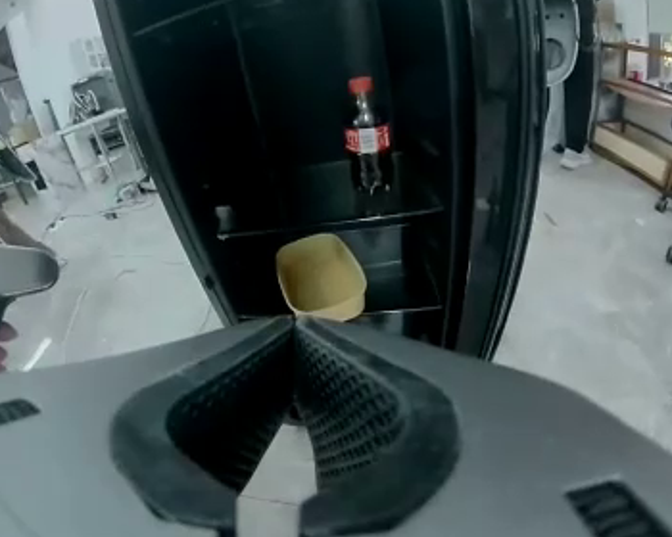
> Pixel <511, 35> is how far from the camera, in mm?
The camera is 149 mm from pixel <511, 35>.
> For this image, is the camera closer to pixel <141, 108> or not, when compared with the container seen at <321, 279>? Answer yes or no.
Yes.
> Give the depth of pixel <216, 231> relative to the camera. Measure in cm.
It's roughly 36.6 cm from the lens.
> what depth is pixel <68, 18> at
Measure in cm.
Around 178.8 cm.
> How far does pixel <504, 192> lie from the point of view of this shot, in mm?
That's 239 mm.
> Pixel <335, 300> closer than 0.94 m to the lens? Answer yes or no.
Yes.
